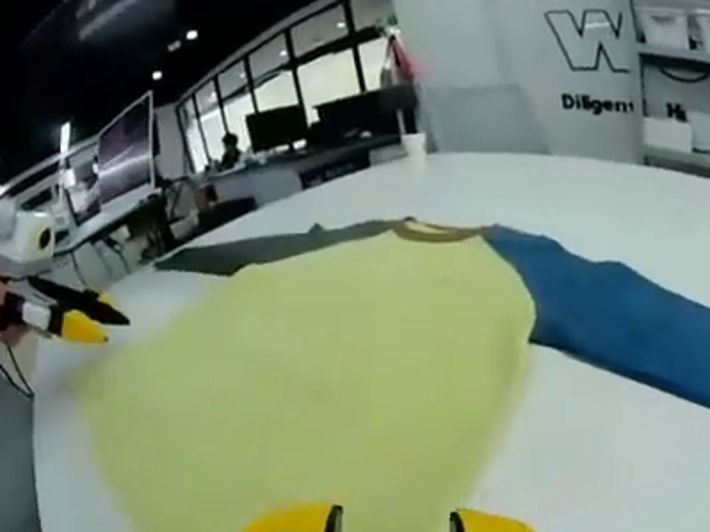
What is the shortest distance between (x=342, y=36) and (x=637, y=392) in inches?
175.70

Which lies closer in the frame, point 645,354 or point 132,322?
point 645,354

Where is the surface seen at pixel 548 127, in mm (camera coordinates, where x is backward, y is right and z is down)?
(-2277, 1307, -1036)

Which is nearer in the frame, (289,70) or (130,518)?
(130,518)

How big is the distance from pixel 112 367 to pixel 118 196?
0.695 m

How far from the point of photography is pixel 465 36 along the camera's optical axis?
7.341 feet

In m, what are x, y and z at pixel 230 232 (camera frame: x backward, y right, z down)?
(-0.727, -0.248, -0.074)

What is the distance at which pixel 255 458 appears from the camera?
0.594ft

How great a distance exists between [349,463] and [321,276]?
241 mm

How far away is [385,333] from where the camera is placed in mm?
267

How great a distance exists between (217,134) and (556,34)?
526.8 centimetres

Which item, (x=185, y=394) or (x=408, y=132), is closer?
(x=185, y=394)

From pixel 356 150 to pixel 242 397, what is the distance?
2479 mm

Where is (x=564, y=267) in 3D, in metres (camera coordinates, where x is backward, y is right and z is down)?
(-0.293, 0.181, -0.005)

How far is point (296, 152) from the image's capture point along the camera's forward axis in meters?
2.696

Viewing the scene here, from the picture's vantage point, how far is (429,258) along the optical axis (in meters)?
0.370

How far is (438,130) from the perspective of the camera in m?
1.200

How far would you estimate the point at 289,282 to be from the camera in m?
0.397

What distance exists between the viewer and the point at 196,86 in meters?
5.619

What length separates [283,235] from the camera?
57.9 centimetres

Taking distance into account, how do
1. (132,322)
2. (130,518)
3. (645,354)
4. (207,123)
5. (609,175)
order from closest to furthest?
(130,518) < (645,354) < (132,322) < (609,175) < (207,123)

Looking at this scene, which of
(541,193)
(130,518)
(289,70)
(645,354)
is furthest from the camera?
(289,70)

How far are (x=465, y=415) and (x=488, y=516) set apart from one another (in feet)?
0.335
